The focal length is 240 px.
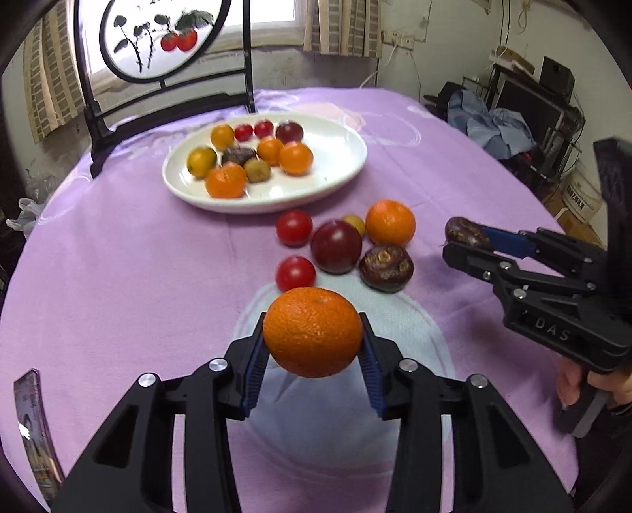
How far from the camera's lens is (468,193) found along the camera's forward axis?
27.8 cm

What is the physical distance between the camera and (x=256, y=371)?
83mm

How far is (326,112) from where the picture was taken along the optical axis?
0.409 m

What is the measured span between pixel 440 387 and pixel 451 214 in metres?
0.244

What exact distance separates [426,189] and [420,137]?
16.9 cm

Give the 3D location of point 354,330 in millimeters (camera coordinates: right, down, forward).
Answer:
(17, 29, 97)

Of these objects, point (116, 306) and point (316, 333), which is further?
point (116, 306)

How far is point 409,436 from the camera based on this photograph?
0.047 metres

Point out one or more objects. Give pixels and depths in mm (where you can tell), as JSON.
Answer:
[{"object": "dark purple-red round tomato", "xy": [336, 247], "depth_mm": 177}, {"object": "lilac cloth", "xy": [118, 252], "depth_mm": 198}, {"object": "small yellow fruit", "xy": [355, 223]}, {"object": "bright orange mandarin", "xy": [390, 222], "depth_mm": 194}, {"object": "wrinkled brown water chestnut", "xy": [386, 268]}, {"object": "white oval ceramic plate", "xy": [339, 157], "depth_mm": 297}]

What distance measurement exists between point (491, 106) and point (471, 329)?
1628 mm

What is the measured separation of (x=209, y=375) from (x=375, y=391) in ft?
0.186

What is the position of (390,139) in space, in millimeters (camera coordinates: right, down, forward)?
(131, -202, 356)

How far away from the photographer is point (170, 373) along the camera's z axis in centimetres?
13.8

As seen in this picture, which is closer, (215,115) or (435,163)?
(435,163)

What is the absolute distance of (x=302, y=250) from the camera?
0.688ft

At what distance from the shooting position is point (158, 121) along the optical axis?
36.0cm

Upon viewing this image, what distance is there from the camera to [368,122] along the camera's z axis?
0.389m

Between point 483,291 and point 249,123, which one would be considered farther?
point 249,123
